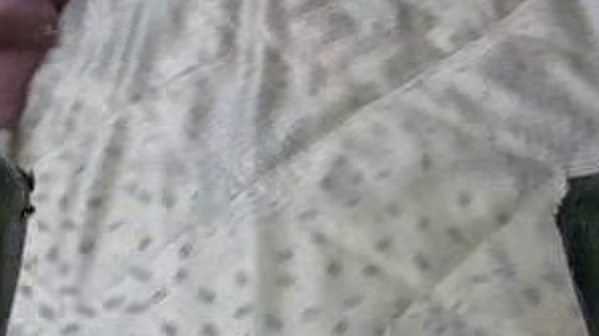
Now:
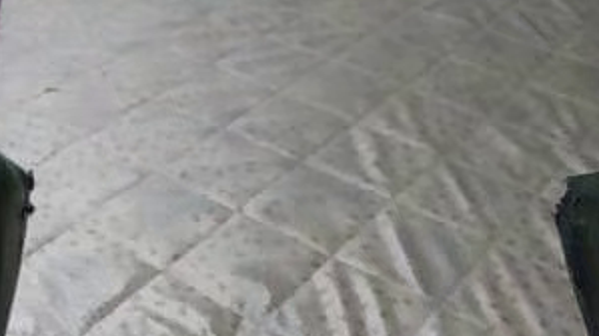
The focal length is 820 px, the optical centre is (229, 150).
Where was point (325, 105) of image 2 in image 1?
out of view
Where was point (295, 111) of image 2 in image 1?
out of view
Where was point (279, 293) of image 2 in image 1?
out of view
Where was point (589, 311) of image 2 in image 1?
on the gripper
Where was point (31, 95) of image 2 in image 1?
out of view
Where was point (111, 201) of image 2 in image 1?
out of view
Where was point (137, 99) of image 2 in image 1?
out of view
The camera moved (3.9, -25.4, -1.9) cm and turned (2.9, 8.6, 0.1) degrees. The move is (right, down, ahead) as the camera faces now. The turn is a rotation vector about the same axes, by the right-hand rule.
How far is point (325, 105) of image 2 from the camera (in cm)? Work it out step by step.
Same point in image 1: out of view, so can't triangulate
Depth ≈ 85.7 cm
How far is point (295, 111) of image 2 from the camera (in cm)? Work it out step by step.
Same point in image 1: out of view, so can't triangulate
Depth ≈ 84.9 cm
